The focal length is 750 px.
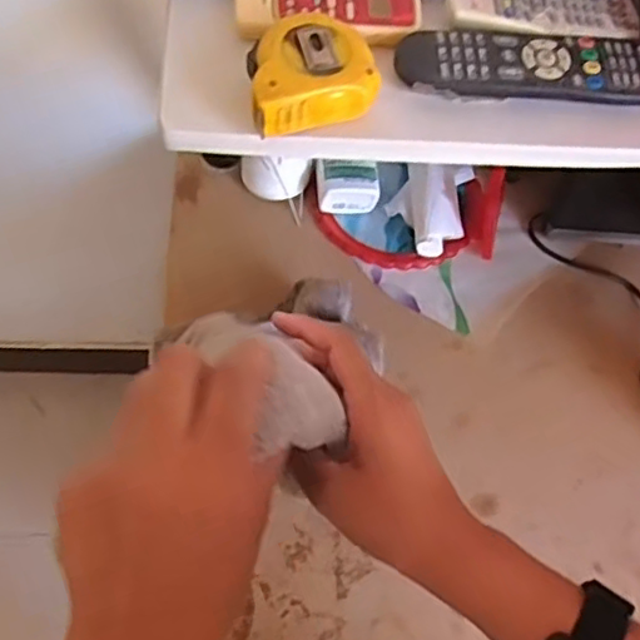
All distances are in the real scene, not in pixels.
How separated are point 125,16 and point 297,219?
240mm

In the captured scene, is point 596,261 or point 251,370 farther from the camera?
point 596,261

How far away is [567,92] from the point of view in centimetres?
51.8

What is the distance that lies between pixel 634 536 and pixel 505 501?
0.372ft

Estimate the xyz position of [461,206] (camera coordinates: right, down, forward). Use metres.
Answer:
(0.144, -0.116, 0.760)

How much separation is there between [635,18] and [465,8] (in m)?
0.133

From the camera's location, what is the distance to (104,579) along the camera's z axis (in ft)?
0.864

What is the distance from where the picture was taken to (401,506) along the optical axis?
0.361 metres

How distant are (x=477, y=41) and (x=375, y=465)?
0.315 metres

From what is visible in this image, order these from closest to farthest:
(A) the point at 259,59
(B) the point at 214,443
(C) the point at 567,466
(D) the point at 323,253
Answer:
1. (B) the point at 214,443
2. (A) the point at 259,59
3. (C) the point at 567,466
4. (D) the point at 323,253

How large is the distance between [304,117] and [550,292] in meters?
0.360

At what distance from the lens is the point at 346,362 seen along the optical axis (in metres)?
0.380

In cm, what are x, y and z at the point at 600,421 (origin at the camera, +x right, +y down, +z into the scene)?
(25.5, 9.2, 67.9)

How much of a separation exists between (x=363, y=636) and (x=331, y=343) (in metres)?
0.317

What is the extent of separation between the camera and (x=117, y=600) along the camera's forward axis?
26.4 cm

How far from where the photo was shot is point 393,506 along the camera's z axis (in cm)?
36.2

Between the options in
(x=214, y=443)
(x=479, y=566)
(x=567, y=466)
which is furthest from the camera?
(x=567, y=466)

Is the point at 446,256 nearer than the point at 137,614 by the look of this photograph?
No

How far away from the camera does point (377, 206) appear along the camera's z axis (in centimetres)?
74.2

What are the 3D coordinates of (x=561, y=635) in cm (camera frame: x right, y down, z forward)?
(10.8, 14.2, 33.6)

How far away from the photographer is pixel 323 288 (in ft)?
2.091

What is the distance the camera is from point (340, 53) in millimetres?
487

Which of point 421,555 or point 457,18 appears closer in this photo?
point 421,555
